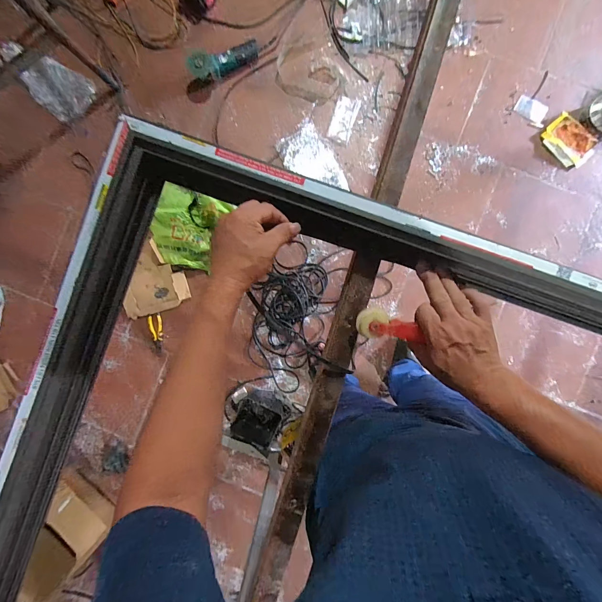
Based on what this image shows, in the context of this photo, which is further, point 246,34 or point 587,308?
point 246,34

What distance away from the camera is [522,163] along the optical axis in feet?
4.089

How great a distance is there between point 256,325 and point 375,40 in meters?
1.226

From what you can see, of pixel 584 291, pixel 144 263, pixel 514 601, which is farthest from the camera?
pixel 144 263

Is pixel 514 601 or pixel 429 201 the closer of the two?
pixel 514 601

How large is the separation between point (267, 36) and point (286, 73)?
0.535ft

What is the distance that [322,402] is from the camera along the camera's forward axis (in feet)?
1.502

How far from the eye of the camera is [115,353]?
1.292 meters

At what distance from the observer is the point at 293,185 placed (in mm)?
403

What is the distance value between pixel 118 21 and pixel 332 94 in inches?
36.20

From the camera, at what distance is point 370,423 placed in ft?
1.602

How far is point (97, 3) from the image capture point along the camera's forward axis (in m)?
1.285

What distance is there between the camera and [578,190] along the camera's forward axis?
1.232m

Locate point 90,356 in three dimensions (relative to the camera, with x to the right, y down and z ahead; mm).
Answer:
(-295, 78, 443)

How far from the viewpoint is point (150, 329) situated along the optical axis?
4.206 feet

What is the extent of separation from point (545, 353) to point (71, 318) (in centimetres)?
154.0

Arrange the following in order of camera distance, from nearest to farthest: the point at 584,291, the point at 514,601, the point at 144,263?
the point at 514,601 → the point at 584,291 → the point at 144,263

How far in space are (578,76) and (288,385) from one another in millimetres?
1647

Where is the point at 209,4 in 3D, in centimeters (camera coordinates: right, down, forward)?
(-36.3, -118.4, 126.4)

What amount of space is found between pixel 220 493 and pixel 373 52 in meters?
1.876

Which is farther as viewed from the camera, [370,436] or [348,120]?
[348,120]

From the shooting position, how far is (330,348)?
45.5cm

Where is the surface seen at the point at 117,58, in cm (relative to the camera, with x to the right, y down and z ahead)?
(-75.3, -99.6, 129.8)
